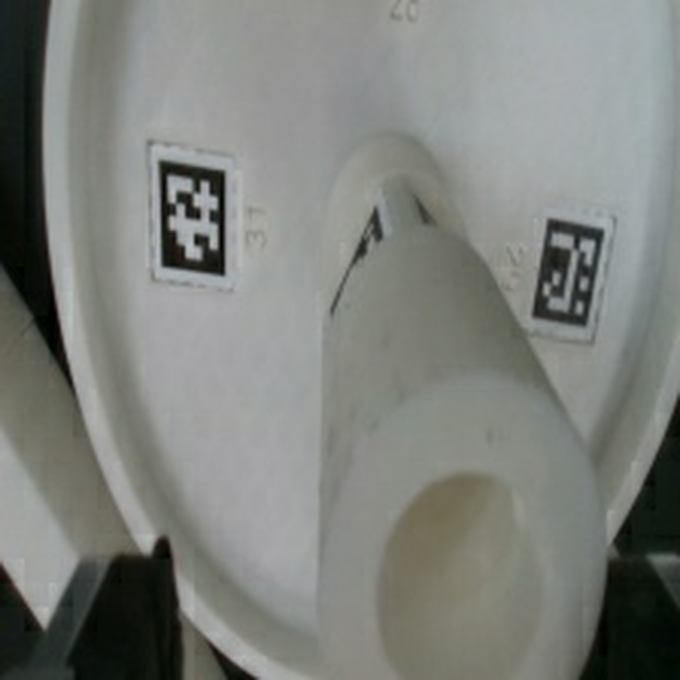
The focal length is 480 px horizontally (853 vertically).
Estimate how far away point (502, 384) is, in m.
0.066
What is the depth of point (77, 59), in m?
0.131
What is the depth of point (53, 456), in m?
0.159
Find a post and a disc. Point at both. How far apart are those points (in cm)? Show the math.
Post: pixel (456, 456), depth: about 6.8 cm
Disc: pixel (274, 365), depth: about 16.5 cm
Offset in the image plane: about 4.0 cm
Depth offset = 16.5 - 6.8 = 9.7 cm
Distance = sqrt(offset in the image plane^2 + depth offset^2) = sqrt(4.0^2 + 9.7^2) = 10.5 cm
